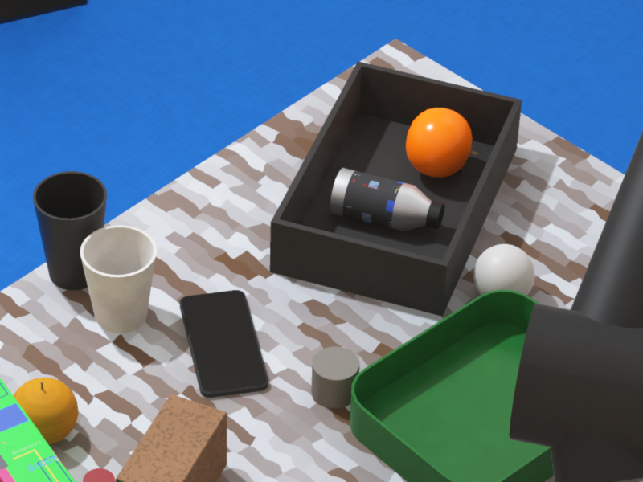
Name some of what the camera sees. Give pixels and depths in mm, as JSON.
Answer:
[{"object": "cylinder", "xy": [333, 376], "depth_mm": 2516}, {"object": "tray", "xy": [452, 398], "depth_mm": 2551}]

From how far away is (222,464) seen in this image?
96.94 inches

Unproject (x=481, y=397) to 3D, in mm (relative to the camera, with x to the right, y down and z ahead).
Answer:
(168, 164, 2554)

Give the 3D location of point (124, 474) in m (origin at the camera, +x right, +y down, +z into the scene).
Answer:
(-0.191, 0.227, 2.360)

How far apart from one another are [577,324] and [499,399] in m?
0.755

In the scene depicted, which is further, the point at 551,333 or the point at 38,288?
the point at 38,288

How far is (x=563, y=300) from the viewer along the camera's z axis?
266.9 cm

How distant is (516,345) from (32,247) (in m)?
1.629

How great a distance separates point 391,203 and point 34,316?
1.364ft

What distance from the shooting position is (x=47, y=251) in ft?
8.628

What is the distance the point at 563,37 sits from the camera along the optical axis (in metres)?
4.545

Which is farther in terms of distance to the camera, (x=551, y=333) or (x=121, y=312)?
(x=121, y=312)

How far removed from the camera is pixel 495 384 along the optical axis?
8.426ft

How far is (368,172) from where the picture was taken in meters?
2.814

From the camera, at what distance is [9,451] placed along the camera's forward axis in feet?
7.389

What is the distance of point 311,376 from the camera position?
2.574 meters

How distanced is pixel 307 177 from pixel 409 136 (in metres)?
0.135
